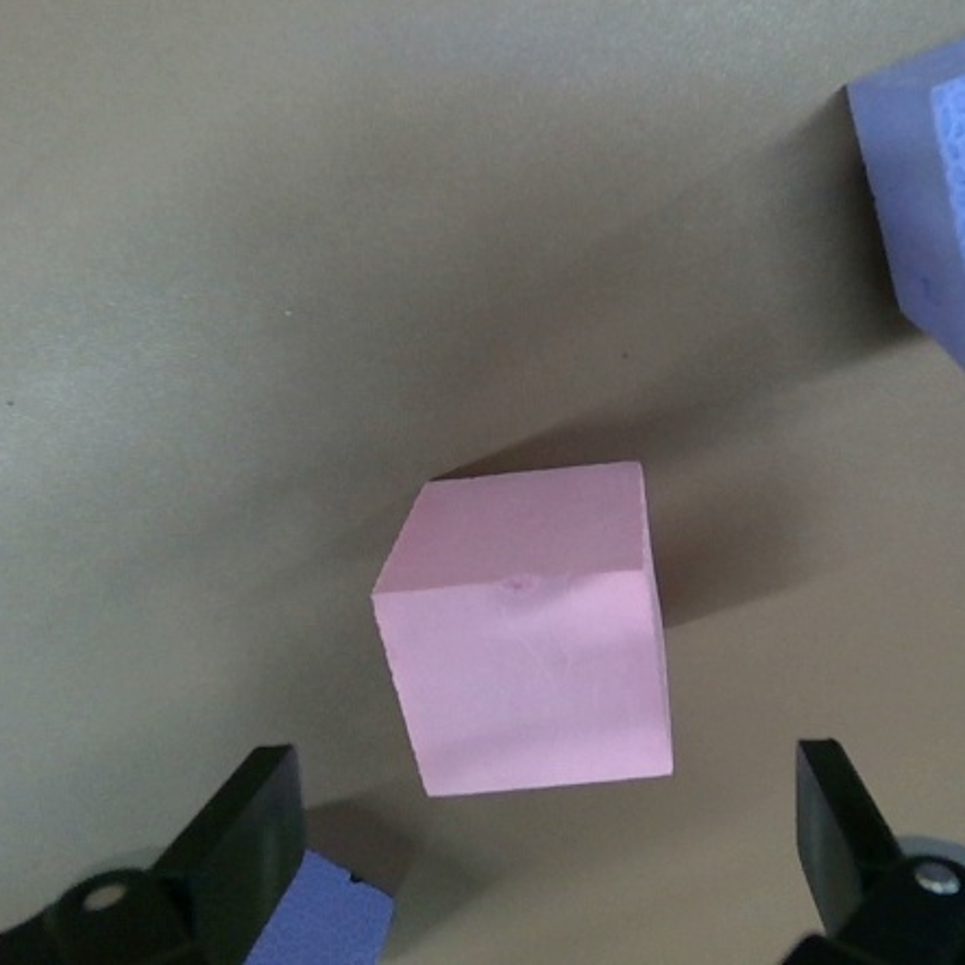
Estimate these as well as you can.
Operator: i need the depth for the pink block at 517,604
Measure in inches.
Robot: Approximately 7.2 inches.
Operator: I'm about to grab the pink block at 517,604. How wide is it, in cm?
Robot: Something like 6.1 centimeters.
